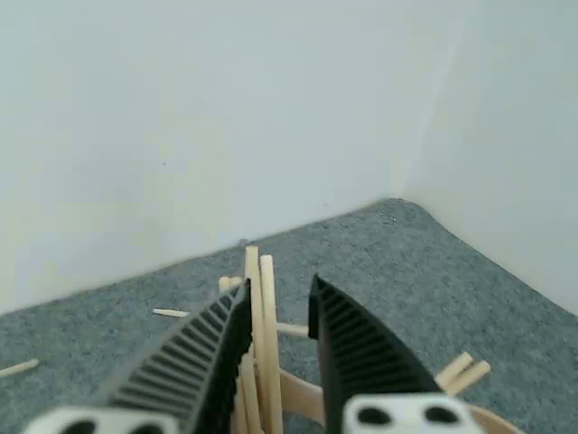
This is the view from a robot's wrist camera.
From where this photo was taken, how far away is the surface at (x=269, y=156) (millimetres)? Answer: 476mm
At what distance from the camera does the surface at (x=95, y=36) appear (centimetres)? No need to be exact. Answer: 30cm
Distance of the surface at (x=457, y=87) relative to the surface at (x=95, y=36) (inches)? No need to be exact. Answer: 19in
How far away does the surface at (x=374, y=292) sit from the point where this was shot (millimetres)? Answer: 493mm
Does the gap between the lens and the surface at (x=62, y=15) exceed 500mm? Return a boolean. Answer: false
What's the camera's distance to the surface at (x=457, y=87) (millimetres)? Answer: 592mm
